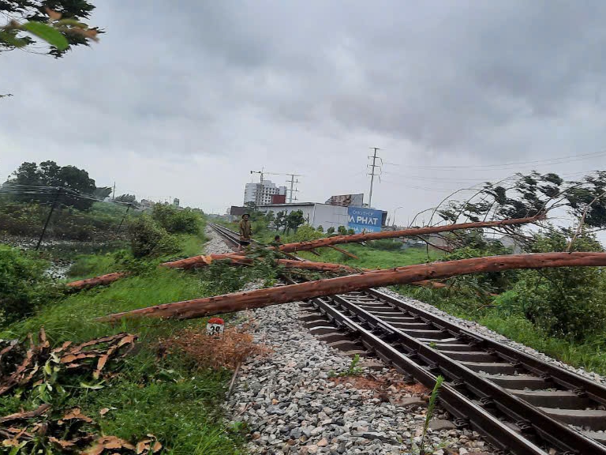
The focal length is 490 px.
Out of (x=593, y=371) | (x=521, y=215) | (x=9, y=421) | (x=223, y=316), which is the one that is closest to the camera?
(x=9, y=421)

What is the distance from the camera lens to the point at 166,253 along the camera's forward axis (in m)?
16.3

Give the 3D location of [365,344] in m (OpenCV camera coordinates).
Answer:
(0.93, 1.69, 7.07)

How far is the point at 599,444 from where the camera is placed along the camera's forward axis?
3768mm

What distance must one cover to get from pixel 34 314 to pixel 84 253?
9.51 meters

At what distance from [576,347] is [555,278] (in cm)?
133

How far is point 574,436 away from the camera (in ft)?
12.8

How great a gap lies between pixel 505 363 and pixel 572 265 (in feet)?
5.38

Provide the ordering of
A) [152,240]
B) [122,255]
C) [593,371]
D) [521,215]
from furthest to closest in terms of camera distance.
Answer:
[152,240], [122,255], [521,215], [593,371]

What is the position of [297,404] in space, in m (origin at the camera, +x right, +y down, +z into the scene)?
(-0.04, 1.75, 4.88)

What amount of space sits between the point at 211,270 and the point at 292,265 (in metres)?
2.16

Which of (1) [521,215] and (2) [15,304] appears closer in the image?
(2) [15,304]

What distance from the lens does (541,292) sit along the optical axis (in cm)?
874

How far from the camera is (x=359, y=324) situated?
8.41m

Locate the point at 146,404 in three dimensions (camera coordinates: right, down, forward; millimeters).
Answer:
(-1391, 1600, 4629)

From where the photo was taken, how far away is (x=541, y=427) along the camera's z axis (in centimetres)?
424

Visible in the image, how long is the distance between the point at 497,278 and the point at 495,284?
20cm

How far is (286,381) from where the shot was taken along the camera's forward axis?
552cm

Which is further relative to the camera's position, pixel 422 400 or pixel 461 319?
pixel 461 319

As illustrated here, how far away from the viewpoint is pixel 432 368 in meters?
5.96

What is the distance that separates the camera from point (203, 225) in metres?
39.6

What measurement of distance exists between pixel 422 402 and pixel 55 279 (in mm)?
6813

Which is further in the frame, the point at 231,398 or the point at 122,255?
the point at 122,255
